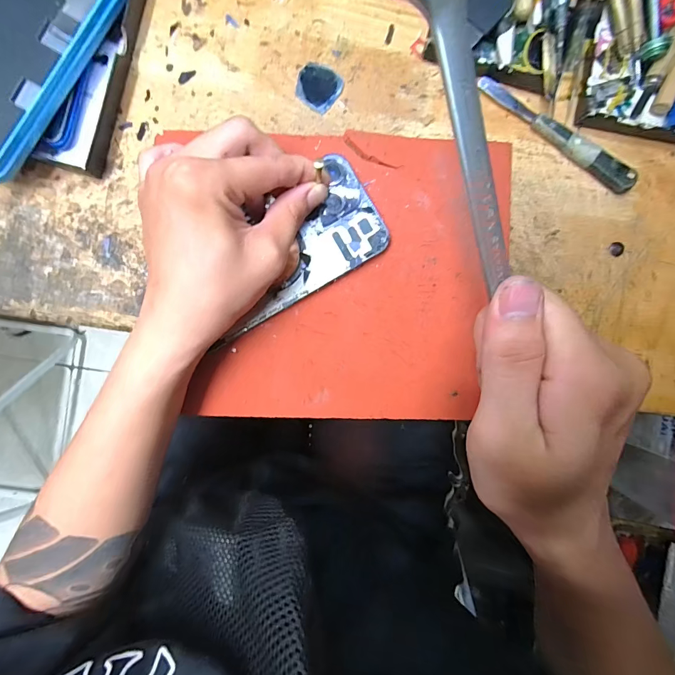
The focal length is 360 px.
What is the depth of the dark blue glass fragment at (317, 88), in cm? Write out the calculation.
Opposite edges: (299, 71), (336, 100)
Actual size across the line of sight ≈ 3.3 cm
Apparent size = √((336 − 299)² + (100 − 71)²) = 47 px
Depth = focal length × actual size ÷ apparent size = 360 × 3.3 ÷ 47 = 25.3 cm
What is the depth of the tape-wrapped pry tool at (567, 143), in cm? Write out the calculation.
Opposite edges: (477, 83), (632, 187)
Actual size across the line of sight ≈ 13.3 cm
Apparent size = √((632 − 477)² + (187 − 83)²) = 187 px
Depth = focal length × actual size ÷ apparent size = 360 × 13.3 ÷ 187 = 25.6 cm
